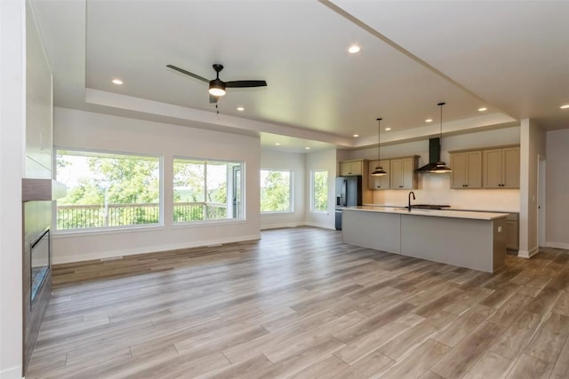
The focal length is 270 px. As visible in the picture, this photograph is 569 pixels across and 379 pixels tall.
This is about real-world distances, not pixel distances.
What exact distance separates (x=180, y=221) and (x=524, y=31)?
6283 mm

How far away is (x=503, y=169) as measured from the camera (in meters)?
6.06

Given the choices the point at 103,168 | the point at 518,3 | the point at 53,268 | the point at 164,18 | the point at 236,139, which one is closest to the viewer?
the point at 518,3

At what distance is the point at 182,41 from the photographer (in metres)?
3.04

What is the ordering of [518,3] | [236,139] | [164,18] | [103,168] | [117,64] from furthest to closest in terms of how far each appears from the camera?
1. [236,139]
2. [103,168]
3. [117,64]
4. [164,18]
5. [518,3]

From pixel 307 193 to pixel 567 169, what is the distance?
22.9ft

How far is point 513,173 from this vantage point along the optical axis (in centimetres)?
593

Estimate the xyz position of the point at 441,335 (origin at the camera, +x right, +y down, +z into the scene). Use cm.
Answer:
(146, 135, 252)

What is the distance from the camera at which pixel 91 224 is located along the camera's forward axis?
5320mm

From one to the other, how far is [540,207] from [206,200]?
7.91 m

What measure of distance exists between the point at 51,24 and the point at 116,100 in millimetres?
2321

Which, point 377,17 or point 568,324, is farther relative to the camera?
point 568,324

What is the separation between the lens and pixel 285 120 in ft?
21.0

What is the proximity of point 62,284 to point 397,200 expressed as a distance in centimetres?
806

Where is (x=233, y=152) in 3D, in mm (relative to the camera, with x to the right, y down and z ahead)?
(-1297, -948, 6871)

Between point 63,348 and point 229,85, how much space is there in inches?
126

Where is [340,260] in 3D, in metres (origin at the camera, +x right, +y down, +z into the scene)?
(1.07, 1.34, 5.11)

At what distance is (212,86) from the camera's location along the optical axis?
11.3ft

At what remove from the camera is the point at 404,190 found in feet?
26.7

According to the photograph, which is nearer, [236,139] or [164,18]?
[164,18]

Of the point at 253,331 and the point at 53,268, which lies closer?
the point at 253,331

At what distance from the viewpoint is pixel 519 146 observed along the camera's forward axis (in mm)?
5785

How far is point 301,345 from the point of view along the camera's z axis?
234cm
